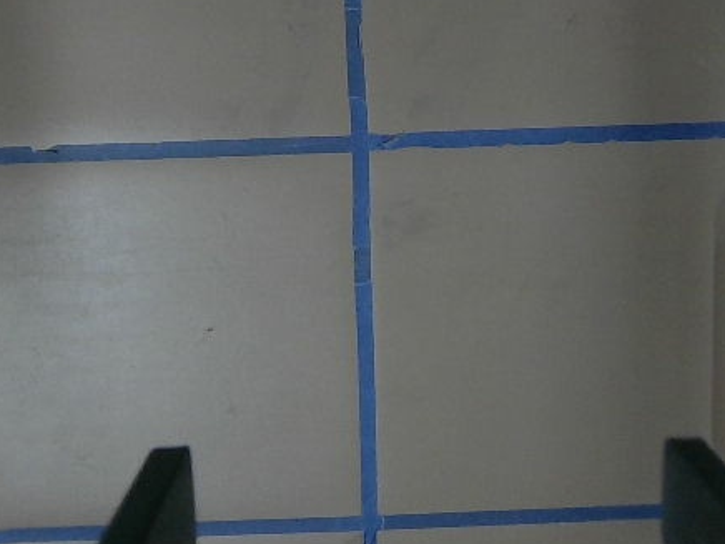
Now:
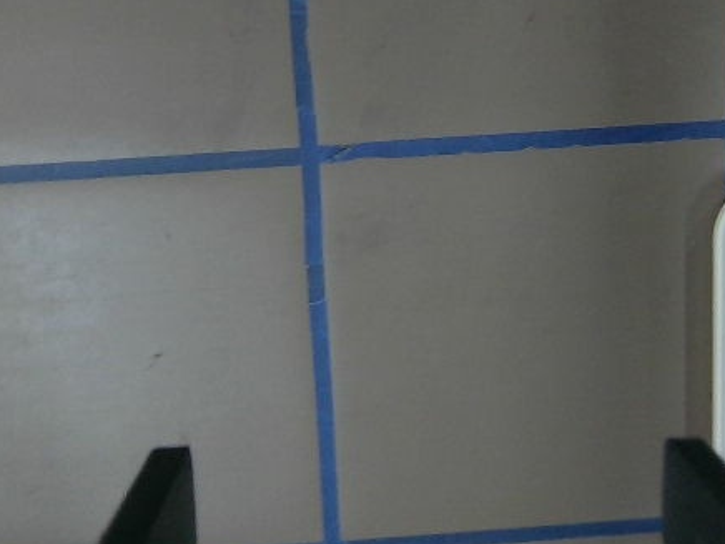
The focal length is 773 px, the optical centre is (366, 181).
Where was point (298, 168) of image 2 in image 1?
[349, 155]
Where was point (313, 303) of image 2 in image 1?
[358, 284]
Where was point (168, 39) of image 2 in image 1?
[232, 30]
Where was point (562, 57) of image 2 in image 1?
[601, 57]
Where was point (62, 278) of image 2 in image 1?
[122, 253]
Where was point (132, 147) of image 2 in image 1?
[193, 130]
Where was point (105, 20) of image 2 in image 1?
[174, 11]
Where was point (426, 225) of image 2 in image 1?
[467, 213]
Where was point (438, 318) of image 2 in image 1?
[476, 302]
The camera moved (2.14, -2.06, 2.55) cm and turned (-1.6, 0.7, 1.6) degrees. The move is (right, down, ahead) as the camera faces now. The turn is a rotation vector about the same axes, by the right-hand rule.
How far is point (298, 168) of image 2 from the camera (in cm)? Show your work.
In image 1: (349, 155)
Lens distortion: small
Corrected for the turn = (349, 155) rotated by (1.6, -0.7, -1.6) degrees = (338, 134)
Disparity in x = 338 - 298 = 40 px
Pixels from centre = 338 - 366 = -28 px
Depth = (focal length * move right - pixels from centre * move ahead) / disparity = (773 * 2.14 - (-28) * 2.55) / 40 = (1654.22 - (-71.4)) / 40 = 1725.62 / 40 = 43.1 cm
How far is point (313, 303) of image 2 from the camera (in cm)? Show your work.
In image 1: (358, 284)
Lens distortion: small
Corrected for the turn = (358, 284) rotated by (1.6, -0.7, -1.6) degrees = (351, 262)
Disparity in y = 262 - 303 = -41 px
Pixels from centre = 262 - 181 = 81 px
Depth = (focal length * move down - pixels from centre * move ahead) / disparity = (773 * (-2.06) - 81 * 2.55) / (-41) = (-1592.38 - 206.55) / (-41) = -1798.93 / (-41) = 43.9 cm
